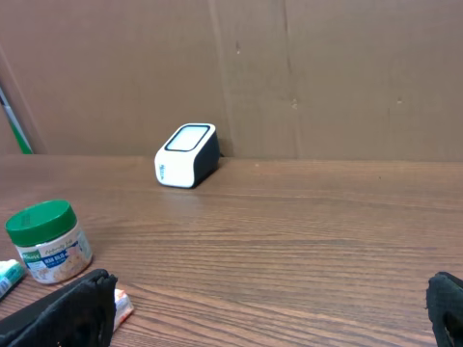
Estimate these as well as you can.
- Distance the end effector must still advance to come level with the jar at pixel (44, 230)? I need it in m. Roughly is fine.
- about 0.22 m
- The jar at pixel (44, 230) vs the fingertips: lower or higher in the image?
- higher
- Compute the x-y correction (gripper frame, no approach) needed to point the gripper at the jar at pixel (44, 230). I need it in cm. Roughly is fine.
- left: 27 cm; down: 14 cm
